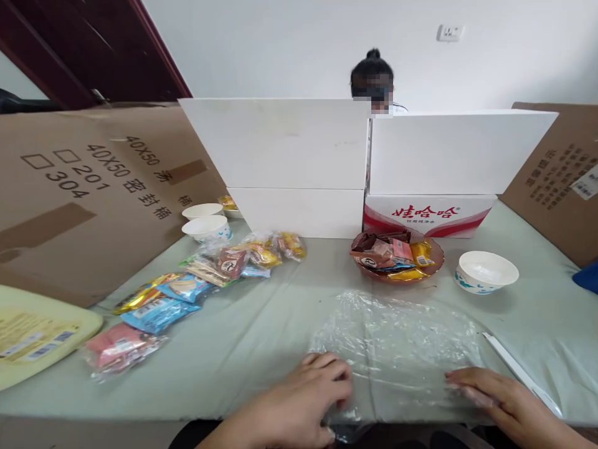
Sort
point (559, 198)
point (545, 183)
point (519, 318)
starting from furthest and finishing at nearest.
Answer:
point (545, 183), point (559, 198), point (519, 318)

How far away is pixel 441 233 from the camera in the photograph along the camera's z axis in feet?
1.665

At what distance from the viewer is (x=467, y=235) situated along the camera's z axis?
489 mm

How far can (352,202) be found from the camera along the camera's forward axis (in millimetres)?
490

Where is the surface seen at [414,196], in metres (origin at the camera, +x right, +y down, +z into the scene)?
(0.297, -0.097, 0.448)

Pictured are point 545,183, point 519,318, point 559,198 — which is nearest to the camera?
point 519,318

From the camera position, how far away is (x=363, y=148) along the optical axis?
15.00 inches

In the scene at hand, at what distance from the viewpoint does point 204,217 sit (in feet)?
2.306

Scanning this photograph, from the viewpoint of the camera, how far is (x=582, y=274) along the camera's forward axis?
0.997ft

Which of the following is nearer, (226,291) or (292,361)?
(292,361)

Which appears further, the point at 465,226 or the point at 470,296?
the point at 465,226

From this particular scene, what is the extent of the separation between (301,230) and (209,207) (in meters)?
0.363

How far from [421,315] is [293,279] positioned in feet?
1.011

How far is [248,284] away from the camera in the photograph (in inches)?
20.45

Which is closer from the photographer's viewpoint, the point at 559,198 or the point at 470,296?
the point at 470,296

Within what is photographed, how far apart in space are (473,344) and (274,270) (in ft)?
1.549

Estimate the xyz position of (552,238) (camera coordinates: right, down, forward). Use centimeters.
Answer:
(74.6, 5.2, 39.8)

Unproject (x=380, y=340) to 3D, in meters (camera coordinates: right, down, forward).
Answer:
(0.150, 0.285, 0.331)

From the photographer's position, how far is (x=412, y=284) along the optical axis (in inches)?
15.93

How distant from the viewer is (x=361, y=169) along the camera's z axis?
1.359ft

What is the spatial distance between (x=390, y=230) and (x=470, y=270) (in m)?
0.233

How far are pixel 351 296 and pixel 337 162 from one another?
0.387m

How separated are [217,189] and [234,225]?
199 mm
